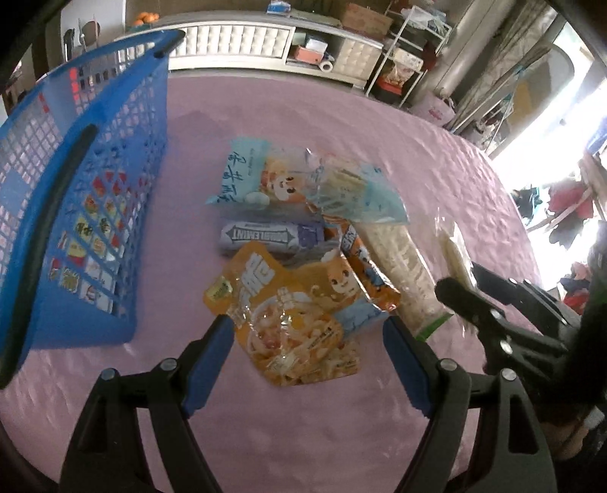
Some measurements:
Where in the image do you see an orange snack pouch, and how far from the camera (in metres)?
Answer: (288,319), 0.14 metres
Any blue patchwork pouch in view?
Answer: no
